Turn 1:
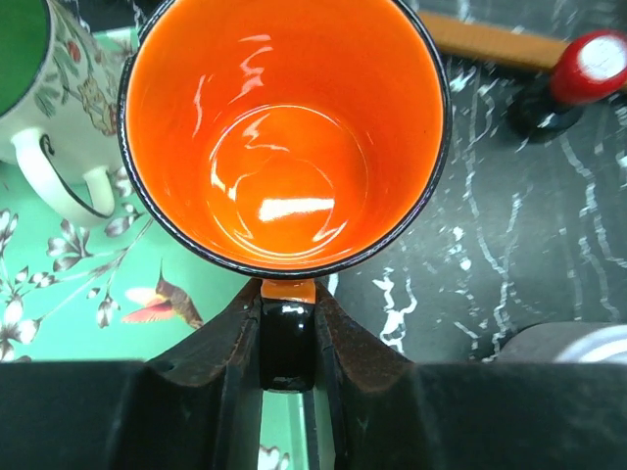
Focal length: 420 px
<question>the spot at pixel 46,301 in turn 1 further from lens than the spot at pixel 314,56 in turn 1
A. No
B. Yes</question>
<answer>B</answer>
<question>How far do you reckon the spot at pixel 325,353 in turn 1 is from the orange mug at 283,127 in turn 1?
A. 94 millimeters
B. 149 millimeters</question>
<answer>A</answer>
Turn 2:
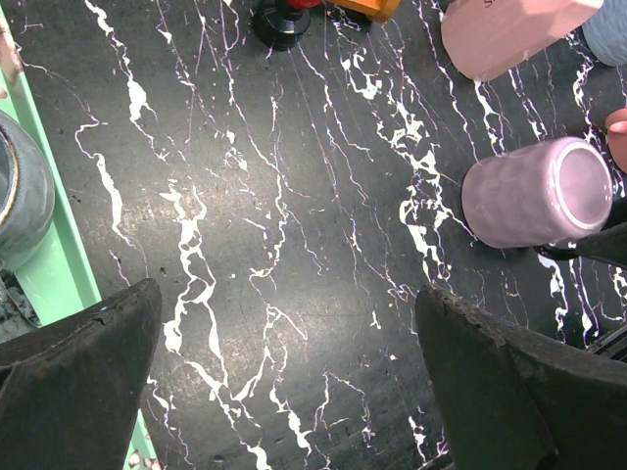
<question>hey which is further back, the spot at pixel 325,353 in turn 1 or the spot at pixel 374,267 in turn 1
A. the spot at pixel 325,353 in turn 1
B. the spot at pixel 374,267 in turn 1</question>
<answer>B</answer>
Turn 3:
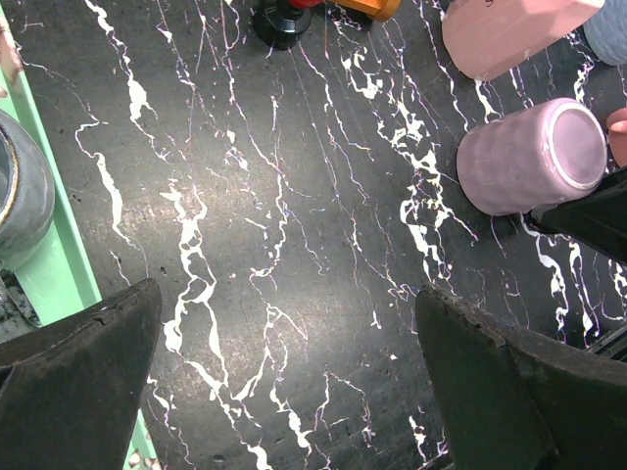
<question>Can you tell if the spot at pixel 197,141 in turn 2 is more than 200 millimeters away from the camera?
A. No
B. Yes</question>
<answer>B</answer>
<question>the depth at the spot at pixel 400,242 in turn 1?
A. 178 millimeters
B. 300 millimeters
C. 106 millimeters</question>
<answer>B</answer>
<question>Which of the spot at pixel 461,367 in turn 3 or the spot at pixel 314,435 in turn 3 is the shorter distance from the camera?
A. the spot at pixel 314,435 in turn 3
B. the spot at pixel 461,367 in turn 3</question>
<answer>B</answer>
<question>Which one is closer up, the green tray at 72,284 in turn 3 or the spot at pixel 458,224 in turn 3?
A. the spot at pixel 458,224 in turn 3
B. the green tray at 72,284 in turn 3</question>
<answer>B</answer>
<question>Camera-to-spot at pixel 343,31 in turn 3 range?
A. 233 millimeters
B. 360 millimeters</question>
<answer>B</answer>
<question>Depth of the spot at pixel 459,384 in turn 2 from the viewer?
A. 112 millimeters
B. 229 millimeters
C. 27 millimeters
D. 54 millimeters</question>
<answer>A</answer>
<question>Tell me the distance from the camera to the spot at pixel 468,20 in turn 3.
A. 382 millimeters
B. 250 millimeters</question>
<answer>A</answer>
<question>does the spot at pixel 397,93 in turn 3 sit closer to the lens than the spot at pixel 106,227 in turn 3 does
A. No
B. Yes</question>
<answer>A</answer>
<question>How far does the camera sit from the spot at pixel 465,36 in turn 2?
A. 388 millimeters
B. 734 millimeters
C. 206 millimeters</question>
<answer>A</answer>
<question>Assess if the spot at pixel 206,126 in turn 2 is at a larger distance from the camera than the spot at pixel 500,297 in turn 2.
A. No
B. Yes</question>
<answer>A</answer>
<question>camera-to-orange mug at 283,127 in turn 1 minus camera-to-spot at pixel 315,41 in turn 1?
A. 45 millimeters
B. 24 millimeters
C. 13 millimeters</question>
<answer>B</answer>
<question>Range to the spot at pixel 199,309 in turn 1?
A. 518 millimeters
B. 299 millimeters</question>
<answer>B</answer>
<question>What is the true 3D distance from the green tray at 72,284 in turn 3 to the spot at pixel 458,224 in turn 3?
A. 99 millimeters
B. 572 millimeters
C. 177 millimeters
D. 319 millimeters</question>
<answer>D</answer>
